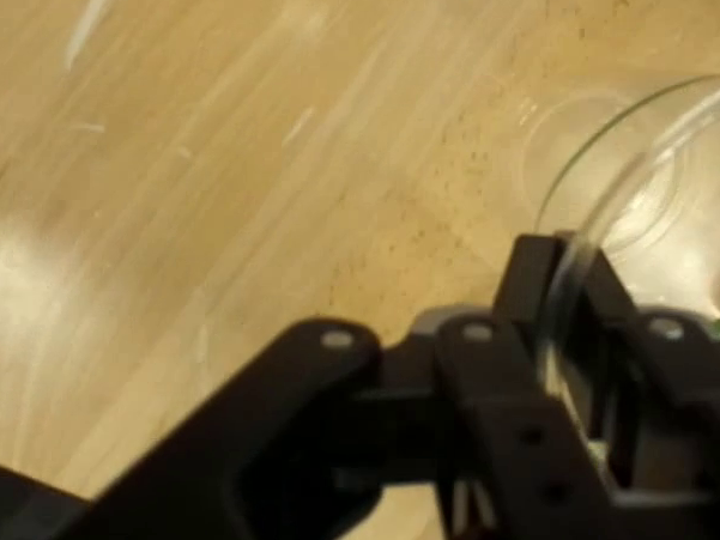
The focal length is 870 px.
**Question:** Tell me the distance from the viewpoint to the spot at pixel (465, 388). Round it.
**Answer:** 5 in

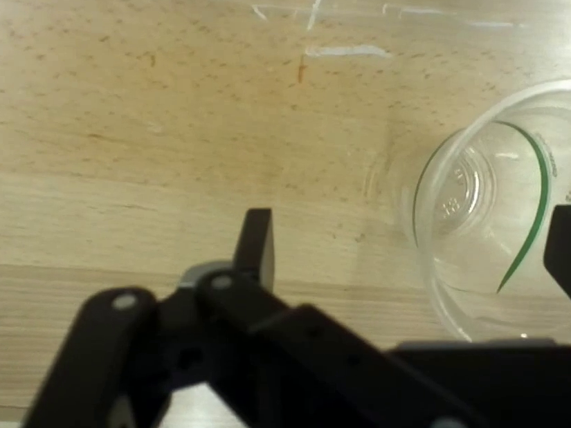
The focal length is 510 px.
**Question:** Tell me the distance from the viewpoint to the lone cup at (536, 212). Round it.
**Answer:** 10 in

